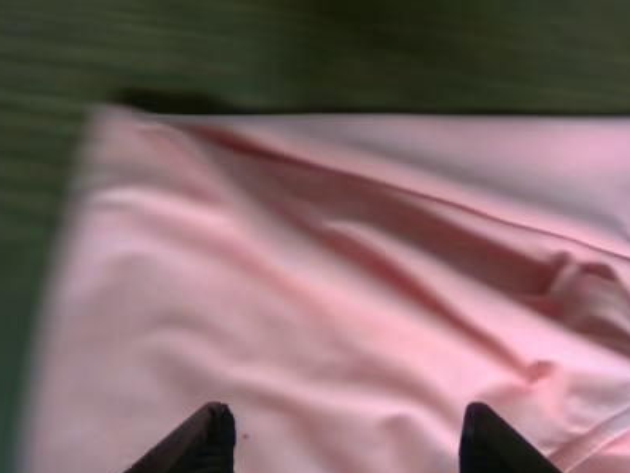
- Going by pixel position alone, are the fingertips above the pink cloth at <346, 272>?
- no
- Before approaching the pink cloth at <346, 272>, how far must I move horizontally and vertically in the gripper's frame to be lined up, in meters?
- right: 0.004 m / down: 0.036 m
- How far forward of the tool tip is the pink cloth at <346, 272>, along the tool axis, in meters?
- around 0.126 m
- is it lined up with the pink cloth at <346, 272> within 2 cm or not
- no
